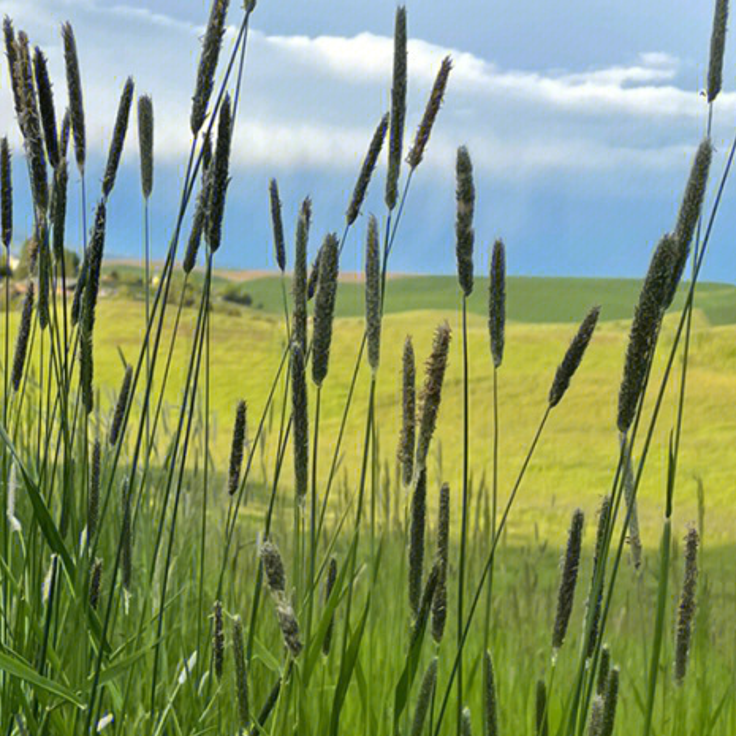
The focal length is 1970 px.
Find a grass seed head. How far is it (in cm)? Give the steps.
Pixel: (396, 110)
Edge pixels: (386, 223), (402, 7)
Span in pixels = √((402 − 386)² + (223 − 7)²) = 217 px
Actual span ≈ 8.0 cm
Depth = focal length × actual span / span in pixels = 1970 × 8.0 / 217 = 72.6 cm
